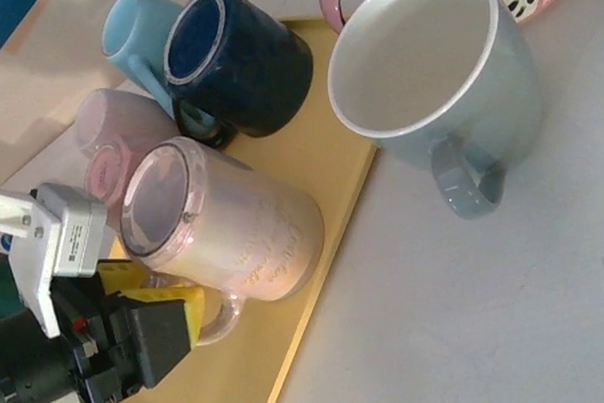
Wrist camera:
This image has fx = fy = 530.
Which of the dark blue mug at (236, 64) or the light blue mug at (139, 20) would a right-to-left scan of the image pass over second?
the light blue mug

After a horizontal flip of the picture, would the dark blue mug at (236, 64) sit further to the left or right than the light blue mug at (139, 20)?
left

